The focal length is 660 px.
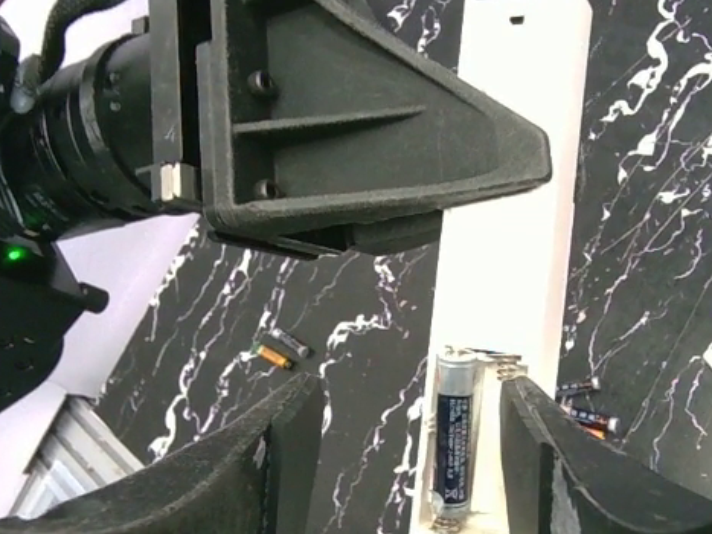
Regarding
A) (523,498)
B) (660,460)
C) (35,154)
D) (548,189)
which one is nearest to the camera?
(523,498)

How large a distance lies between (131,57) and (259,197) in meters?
0.074

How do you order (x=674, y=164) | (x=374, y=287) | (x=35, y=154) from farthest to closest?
(x=374, y=287) → (x=674, y=164) → (x=35, y=154)

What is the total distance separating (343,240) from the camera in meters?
0.214

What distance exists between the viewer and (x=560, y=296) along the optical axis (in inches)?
6.33

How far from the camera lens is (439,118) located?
0.536 feet

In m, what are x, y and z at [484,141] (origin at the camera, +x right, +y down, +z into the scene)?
(0.031, -0.030, 0.158)

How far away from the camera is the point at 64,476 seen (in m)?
0.722

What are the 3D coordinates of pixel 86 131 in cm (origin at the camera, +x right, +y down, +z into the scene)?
(-8.3, -4.1, 22.1)

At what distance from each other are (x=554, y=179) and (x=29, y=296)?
187 mm

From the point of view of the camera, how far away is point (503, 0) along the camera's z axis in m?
0.165

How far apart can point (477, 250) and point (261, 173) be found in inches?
2.39

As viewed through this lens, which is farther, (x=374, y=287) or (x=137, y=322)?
(x=137, y=322)

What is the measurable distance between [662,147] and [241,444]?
471 millimetres

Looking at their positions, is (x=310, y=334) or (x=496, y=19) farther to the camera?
(x=310, y=334)

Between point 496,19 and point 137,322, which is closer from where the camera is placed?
point 496,19

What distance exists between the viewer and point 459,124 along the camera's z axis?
16.1 cm

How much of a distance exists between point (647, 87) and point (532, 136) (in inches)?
16.48

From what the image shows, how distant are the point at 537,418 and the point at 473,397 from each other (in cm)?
5.1

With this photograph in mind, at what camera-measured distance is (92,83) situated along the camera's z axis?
0.218m

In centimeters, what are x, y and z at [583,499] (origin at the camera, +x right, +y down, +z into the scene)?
(2.7, 2.7, 7.3)

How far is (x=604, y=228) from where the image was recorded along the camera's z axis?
0.486 meters

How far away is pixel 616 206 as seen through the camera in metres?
0.487
